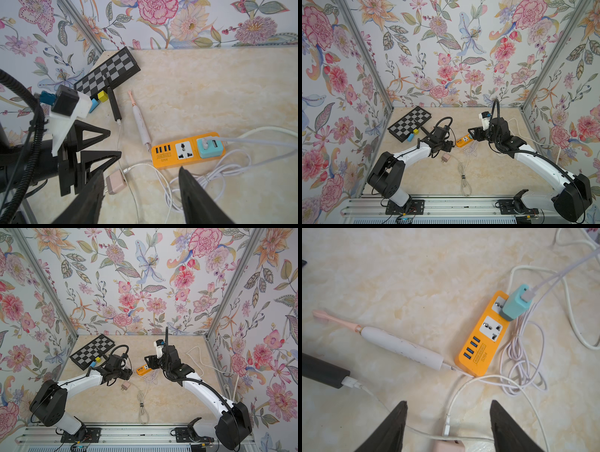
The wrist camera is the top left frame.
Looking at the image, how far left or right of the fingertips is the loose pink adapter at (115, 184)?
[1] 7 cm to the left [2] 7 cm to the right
1

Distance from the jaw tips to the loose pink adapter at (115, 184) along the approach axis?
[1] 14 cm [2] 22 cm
1

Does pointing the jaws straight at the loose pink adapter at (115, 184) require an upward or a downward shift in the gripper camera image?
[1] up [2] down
2

